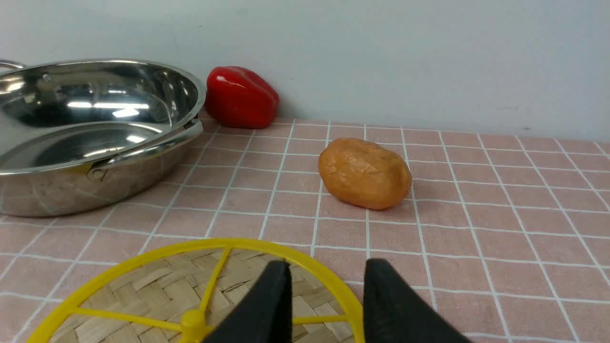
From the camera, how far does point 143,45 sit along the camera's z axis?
52.4 centimetres

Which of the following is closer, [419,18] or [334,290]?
[334,290]

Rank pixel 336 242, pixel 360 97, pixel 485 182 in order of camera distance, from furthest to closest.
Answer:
pixel 360 97
pixel 485 182
pixel 336 242

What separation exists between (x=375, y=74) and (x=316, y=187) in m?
0.178

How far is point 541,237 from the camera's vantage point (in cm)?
36.8

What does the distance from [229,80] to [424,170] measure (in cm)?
23.8

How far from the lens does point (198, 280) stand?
302 mm

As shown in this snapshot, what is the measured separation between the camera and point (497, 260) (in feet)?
1.125

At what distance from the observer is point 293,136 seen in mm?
512

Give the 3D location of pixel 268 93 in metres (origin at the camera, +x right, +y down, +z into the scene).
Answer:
(-0.054, -0.101, 0.510)

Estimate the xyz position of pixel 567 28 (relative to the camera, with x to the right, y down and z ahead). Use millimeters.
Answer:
(272, -162, 465)

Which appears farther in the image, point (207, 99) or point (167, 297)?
point (207, 99)

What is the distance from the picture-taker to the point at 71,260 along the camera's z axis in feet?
1.093

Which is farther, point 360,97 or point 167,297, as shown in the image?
point 360,97

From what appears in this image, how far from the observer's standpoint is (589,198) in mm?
418

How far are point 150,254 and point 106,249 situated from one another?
0.045m

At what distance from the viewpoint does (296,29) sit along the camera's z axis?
1.623 feet

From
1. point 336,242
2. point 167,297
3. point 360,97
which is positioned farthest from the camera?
point 360,97

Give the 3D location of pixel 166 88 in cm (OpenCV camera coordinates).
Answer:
(-17.0, -10.4, 49.7)

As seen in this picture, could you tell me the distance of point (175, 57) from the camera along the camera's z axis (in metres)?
0.530

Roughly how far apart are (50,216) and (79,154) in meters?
0.124

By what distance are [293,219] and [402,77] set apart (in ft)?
0.789

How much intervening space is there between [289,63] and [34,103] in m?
0.299
